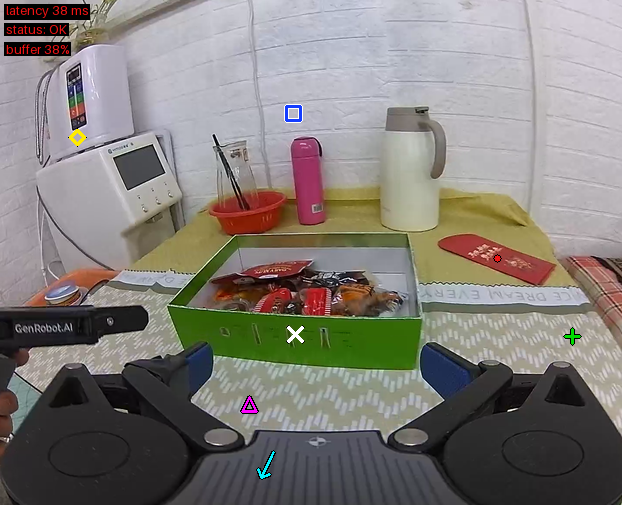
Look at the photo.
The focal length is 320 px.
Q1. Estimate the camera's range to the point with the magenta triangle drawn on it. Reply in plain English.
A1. Looks like 29.5 cm.

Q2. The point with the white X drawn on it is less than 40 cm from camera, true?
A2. yes

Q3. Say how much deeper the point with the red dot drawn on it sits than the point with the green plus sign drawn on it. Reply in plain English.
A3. Looks like 20.9 cm.

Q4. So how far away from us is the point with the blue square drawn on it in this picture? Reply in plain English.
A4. Estimated at 74.5 cm.

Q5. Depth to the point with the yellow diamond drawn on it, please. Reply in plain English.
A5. It's about 66.9 cm away.

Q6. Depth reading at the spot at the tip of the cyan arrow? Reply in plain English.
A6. Roughly 4.4 cm.

